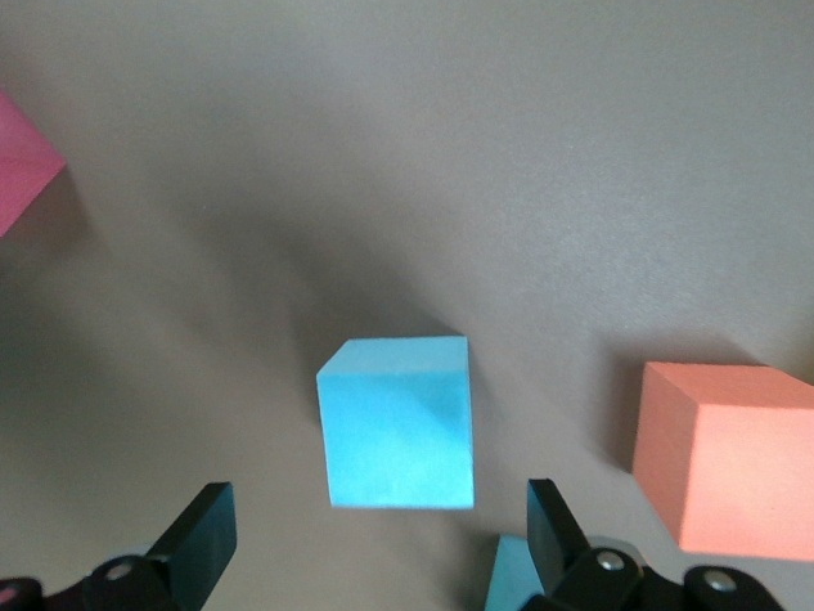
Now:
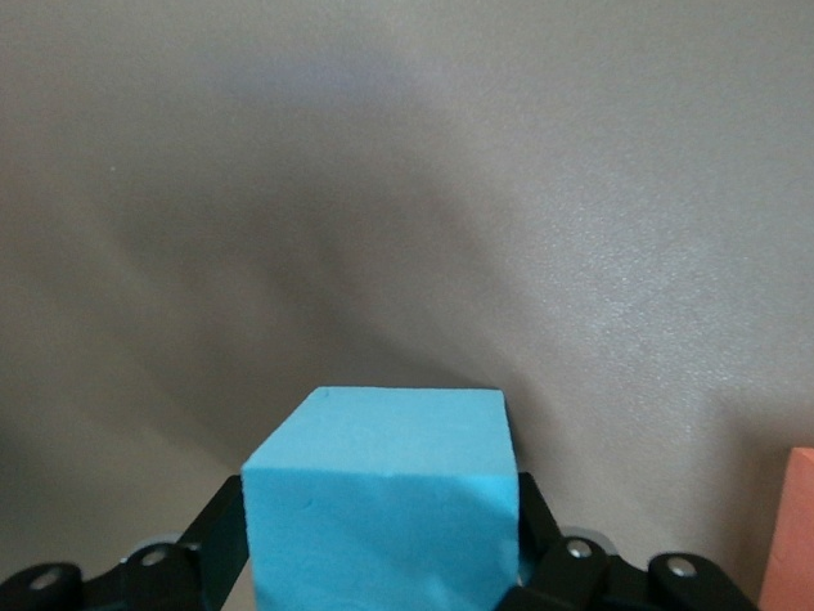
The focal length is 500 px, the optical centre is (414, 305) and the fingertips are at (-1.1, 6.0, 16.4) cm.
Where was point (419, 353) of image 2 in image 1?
[409, 315]
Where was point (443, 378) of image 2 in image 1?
[425, 330]
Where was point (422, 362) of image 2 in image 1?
[411, 320]
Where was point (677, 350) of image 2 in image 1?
[571, 305]
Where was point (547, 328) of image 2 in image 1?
[488, 295]
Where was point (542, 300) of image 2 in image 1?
[484, 278]
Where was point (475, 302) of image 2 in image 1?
[442, 281]
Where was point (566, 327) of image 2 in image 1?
[500, 294]
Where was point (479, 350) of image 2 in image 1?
[446, 311]
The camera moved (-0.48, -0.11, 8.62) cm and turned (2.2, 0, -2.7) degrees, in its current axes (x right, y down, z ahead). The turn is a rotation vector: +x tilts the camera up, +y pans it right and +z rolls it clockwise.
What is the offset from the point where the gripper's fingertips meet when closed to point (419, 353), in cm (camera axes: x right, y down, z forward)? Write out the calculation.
Match in image 1: (409, 315)
Lens distortion: small
Corrected for the turn = (409, 315) rotated by (-2.2, 0, 2.7) degrees = (408, 334)
Disparity in y = 334 - 353 = -19 px
Pixels from centre = 334 - 305 = 29 px
Depth = (focal length × move down - pixels from centre × move ahead) / disparity = (500 × (-0.11) - 29 × 8.62) / (-19) = (-55 - 249.98) / (-19) = -304.98 / (-19) = 16.1 cm
Right of the camera = (x - centre x) × depth / focal length = (419 - 414) × 16.1 / 500 = 0.2 cm
Down from the camera = (y - centre y) × depth / focal length = (353 - 305) × 16.1 / 500 = 1.5 cm
Offset = (right, down, depth) - fingertips = (0.2, 1.5, 16.1) - (-1.1, 6.0, 16.4) = (1.3, -4.5, -0.3) cm
Between the fingers? no
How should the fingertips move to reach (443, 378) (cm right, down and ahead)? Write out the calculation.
Match in image 1: (425, 330)
Lens distortion: small
Corrected for the turn = (425, 330) rotated by (-2.2, 0, 2.7) degrees = (423, 350)
Disparity in y = 350 - 378 = -28 px
Pixels from centre = 350 - 305 = 45 px
Depth = (focal length × move down - pixels from centre × move ahead) / disparity = (500 × (-0.11) - 45 × 8.62) / (-28) = (-55 - 387.9) / (-28) = -442.9 / (-28) = 15.8 cm
Right of the camera = (x - centre x) × depth / focal length = (443 - 414) × 15.8 / 500 = 0.9 cm
Down from the camera = (y - centre y) × depth / focal length = (378 - 305) × 15.8 / 500 = 2.3 cm
Offset = (right, down, depth) - fingertips = (0.9, 2.3, 15.8) - (-1.1, 6.0, 16.4) = (2.0, -3.7, -0.6) cm
Between the fingers? no
